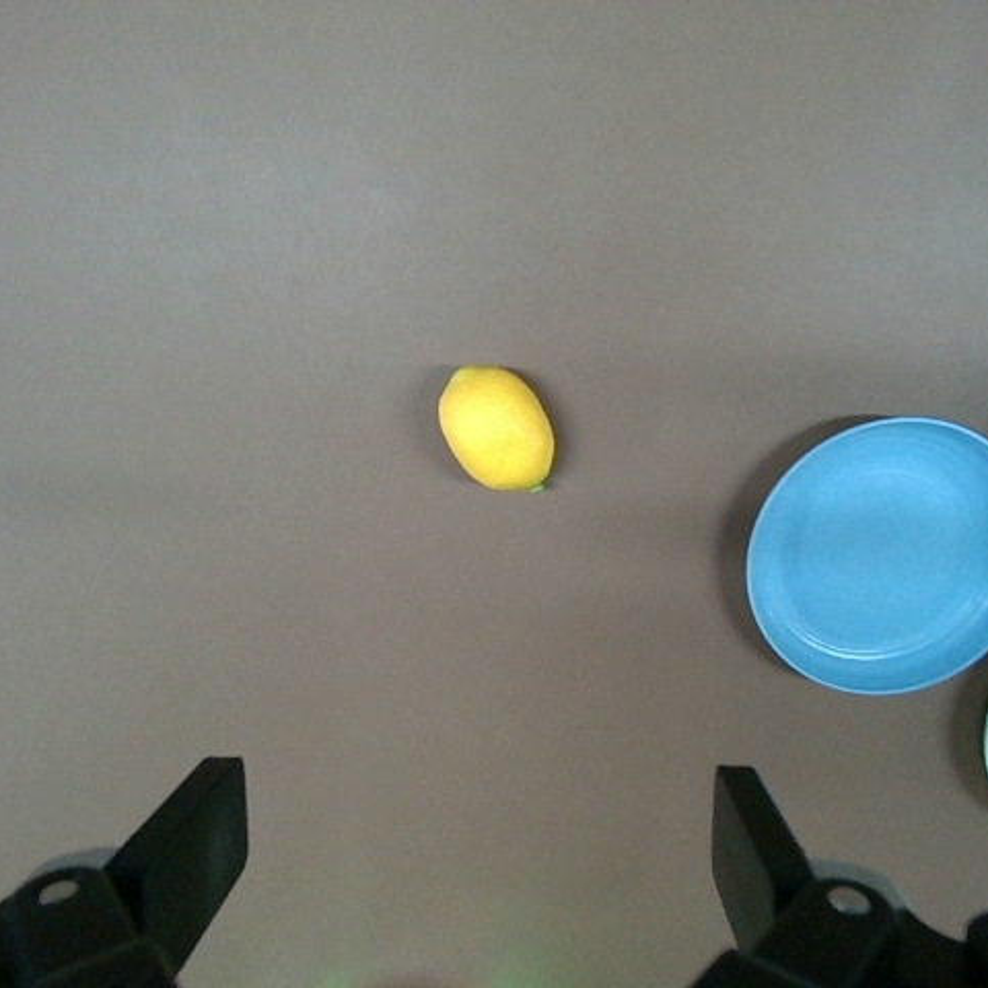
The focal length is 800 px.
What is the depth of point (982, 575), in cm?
55.1
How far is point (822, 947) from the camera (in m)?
0.10
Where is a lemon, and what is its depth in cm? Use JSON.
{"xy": [495, 422], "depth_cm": 48.5}
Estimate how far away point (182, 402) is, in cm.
54.0
